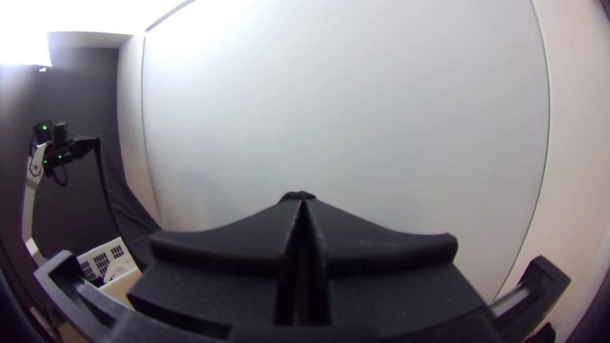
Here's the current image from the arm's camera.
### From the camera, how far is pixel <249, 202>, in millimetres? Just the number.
795

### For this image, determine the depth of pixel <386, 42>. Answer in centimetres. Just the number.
52.1

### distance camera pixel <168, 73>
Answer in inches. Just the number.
34.7

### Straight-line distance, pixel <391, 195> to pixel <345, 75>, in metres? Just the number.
0.370

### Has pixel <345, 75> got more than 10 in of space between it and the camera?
yes

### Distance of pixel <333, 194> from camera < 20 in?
no

